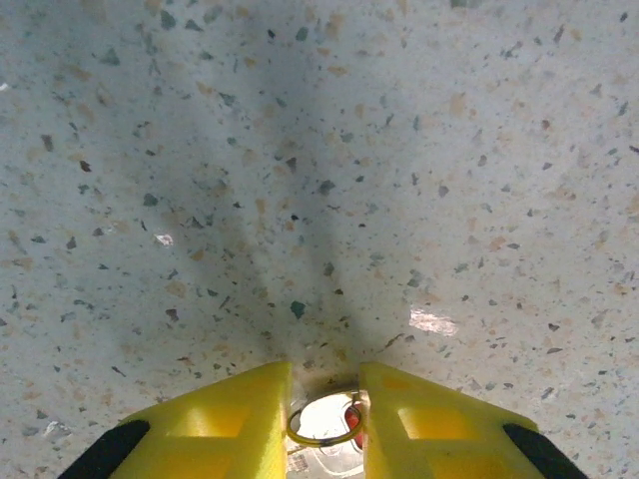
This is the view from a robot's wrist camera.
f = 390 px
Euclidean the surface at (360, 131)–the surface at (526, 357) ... 7 centimeters
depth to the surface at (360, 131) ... 7 centimeters
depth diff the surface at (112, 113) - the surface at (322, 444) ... -3 centimeters
